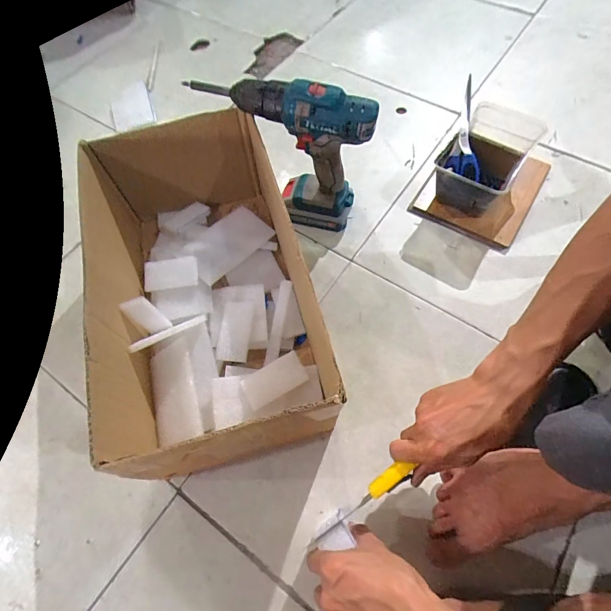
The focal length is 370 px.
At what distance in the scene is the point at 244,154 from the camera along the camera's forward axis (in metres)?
0.555

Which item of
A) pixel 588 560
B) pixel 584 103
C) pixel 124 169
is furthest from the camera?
pixel 584 103

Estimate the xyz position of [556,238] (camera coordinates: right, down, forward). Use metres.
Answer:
(0.392, -0.105, 0.575)

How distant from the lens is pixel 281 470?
456 mm

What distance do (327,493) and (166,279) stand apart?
353mm

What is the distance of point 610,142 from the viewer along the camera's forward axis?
0.649 m

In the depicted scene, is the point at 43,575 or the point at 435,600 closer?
the point at 435,600

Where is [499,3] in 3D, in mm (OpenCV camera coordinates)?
(455, -708, 861)

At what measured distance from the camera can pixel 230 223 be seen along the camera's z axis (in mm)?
556

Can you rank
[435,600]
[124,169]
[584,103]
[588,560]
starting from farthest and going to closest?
1. [584,103]
2. [124,169]
3. [588,560]
4. [435,600]

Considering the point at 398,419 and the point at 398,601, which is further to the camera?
the point at 398,419

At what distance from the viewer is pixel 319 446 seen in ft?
1.528

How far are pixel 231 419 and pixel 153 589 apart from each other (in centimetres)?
20.4

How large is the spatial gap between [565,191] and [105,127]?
86.2 centimetres

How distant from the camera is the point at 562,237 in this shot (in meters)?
0.574

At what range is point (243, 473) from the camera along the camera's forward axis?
45.4 centimetres

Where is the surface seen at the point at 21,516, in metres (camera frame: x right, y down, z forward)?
(-0.344, 0.256, 0.446)

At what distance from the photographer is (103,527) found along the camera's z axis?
438 mm

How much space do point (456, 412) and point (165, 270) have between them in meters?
0.410

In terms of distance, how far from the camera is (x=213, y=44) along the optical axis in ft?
2.757

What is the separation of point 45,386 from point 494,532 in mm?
586

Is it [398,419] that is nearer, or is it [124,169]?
[398,419]

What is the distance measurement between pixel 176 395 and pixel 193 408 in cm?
3.1
